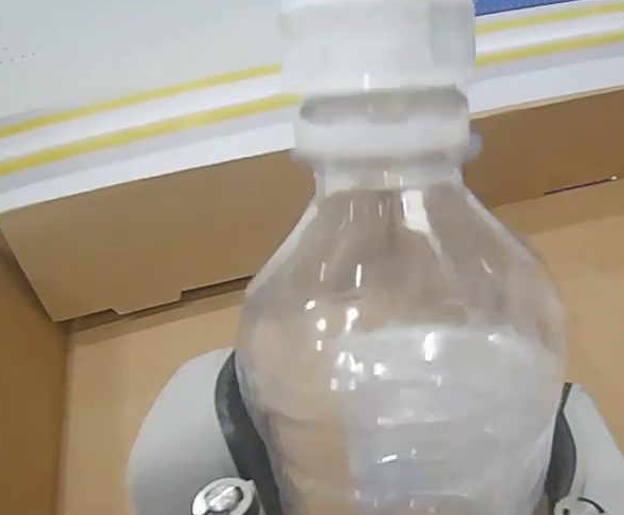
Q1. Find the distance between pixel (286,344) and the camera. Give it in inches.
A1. 3.8 inches

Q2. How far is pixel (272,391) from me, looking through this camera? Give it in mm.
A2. 97 millimetres

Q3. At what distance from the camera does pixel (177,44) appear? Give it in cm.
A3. 227.1 centimetres

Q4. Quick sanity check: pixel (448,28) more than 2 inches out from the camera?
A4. yes

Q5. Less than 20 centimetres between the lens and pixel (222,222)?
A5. no

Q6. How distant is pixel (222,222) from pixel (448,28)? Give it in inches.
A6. 8.8 inches

